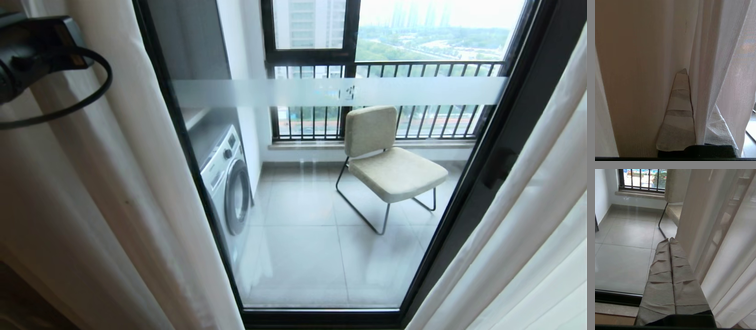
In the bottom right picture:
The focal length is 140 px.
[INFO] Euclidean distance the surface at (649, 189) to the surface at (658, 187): 0.4 ft
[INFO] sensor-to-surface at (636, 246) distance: 5.1 ft
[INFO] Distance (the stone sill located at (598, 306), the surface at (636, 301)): 1.0 ft
